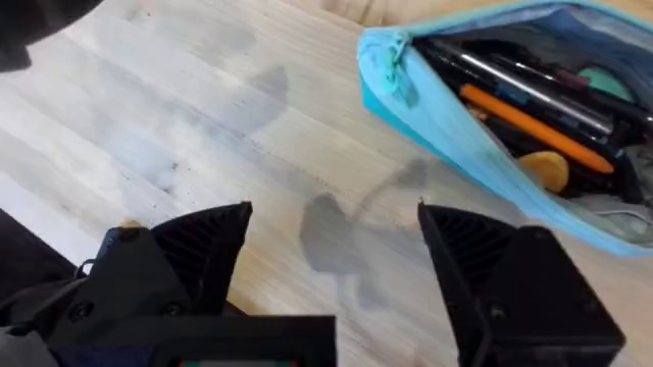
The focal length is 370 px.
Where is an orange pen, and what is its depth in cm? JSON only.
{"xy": [526, 123], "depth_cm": 25.3}
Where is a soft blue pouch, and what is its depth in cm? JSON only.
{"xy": [409, 97], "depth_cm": 26.0}
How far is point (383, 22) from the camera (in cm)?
32.1
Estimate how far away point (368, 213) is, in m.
0.327
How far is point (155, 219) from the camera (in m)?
0.392
